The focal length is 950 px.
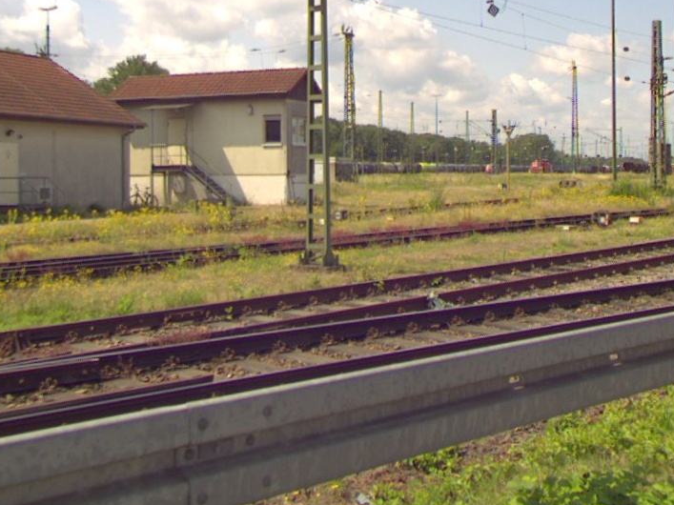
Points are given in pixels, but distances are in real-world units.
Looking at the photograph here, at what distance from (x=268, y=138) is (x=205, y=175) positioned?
394 centimetres

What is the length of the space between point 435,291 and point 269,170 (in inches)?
1168

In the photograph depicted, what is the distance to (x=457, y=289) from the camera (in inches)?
489

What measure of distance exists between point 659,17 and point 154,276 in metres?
41.2

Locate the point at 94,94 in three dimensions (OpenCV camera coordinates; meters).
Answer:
(-10.40, -6.52, 40.10)

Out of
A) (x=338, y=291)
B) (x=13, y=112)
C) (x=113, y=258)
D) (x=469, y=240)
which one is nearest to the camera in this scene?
(x=338, y=291)

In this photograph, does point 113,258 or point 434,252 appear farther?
point 434,252

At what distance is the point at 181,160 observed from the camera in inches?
1741

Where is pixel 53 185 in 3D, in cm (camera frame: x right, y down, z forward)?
(-1073, -245, 3567)

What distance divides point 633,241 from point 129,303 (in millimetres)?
14786

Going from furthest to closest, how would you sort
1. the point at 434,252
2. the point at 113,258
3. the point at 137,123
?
1. the point at 137,123
2. the point at 434,252
3. the point at 113,258

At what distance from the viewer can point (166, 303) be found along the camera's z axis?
12.7m

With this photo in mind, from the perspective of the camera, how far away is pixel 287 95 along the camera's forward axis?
42.0 m

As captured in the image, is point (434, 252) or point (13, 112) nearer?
point (434, 252)

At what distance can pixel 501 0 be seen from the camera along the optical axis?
102ft

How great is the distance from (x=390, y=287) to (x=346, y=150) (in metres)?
63.2

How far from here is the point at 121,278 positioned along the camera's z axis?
14492 millimetres

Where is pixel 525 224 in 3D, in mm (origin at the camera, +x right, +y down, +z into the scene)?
(5550, -819, 27971)

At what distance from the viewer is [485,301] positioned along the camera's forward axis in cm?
1132

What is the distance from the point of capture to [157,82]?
45427 mm

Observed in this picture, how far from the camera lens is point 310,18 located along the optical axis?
1619cm

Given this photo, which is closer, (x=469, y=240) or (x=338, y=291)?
(x=338, y=291)

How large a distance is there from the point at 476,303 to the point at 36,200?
26.9 metres
